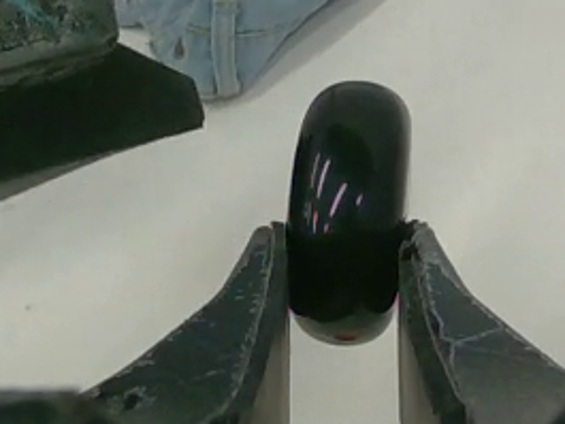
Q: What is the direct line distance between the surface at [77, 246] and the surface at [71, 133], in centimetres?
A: around 24.1 cm
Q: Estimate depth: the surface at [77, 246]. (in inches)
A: around 17.6 in
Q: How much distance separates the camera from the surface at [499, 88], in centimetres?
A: around 43.5 cm
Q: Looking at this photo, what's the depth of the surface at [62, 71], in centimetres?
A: around 14.6 cm
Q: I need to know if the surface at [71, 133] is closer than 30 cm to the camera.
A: yep
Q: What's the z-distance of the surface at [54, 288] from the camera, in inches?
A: around 17.2 in
